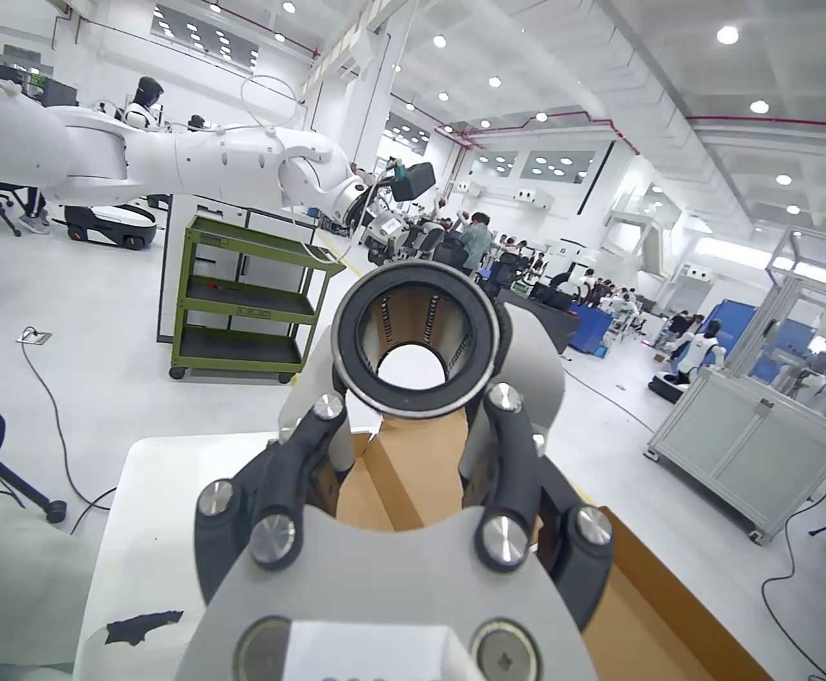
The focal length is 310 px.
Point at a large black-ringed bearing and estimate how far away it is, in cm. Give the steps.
Position in the image: (394, 400)
Opposite edges: (333, 323), (496, 354)
Size in the image = sqrt((496 - 333)^2 + (354 - 323)^2) = 166 px
Physical size ≈ 5.0 cm
Depth = focal length * physical size / size in the image = 310 * 5.0 / 166 = 9.3 cm
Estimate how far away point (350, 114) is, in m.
3.770
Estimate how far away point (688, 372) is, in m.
3.821
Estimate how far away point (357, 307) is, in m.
0.097
